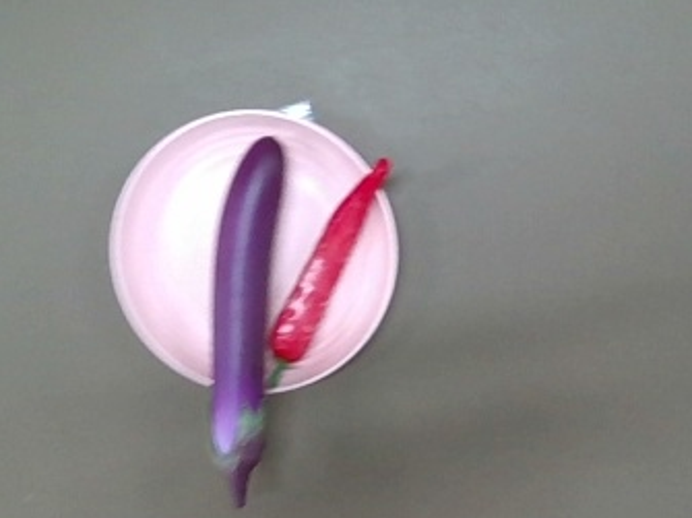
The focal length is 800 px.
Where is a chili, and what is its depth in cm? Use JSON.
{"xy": [331, 256], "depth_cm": 55.2}
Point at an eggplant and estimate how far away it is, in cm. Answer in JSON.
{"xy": [246, 300], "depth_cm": 54.2}
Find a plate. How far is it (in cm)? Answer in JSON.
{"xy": [164, 252], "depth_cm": 57.9}
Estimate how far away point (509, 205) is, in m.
0.57
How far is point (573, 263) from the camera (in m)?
0.58
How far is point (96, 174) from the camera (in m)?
0.58
